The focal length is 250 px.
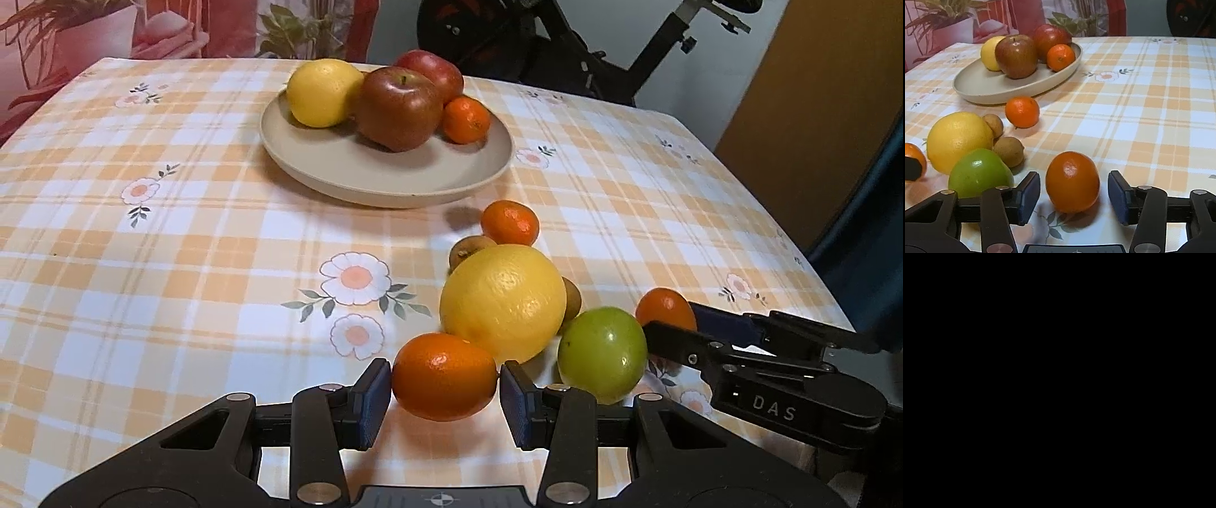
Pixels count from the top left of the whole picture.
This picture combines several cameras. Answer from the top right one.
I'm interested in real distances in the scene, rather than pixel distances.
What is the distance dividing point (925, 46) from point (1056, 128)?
67.7 cm

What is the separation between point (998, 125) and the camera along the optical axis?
247 millimetres

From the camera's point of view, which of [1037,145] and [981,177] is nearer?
[981,177]

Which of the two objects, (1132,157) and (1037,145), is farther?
(1037,145)

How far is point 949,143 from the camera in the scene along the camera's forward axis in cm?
18.8

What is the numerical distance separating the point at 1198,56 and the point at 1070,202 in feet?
1.035

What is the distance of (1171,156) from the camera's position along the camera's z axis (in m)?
0.186

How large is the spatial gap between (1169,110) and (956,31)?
0.729m

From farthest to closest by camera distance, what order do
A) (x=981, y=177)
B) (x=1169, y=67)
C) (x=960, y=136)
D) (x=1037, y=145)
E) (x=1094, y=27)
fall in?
(x=1094, y=27), (x=1169, y=67), (x=1037, y=145), (x=960, y=136), (x=981, y=177)

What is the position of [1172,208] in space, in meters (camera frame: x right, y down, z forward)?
(0.042, 0.032, 0.084)

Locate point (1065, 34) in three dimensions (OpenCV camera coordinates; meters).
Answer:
(0.006, -0.137, 0.355)

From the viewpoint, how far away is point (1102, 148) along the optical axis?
0.213m

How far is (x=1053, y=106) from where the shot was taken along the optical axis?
0.944ft

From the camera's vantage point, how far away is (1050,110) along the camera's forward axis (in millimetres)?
281

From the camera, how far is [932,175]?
0.744 ft

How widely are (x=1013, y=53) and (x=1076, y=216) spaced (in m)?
0.233

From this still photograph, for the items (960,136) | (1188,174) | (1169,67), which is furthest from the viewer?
(1169,67)

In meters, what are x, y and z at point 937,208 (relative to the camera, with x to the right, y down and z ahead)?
(-0.046, 0.031, 0.082)

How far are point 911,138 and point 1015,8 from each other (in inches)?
26.01

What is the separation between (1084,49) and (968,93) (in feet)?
0.701

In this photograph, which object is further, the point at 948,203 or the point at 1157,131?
the point at 1157,131

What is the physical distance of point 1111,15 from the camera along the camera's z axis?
98.1cm

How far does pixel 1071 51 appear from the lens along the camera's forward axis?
1.090ft
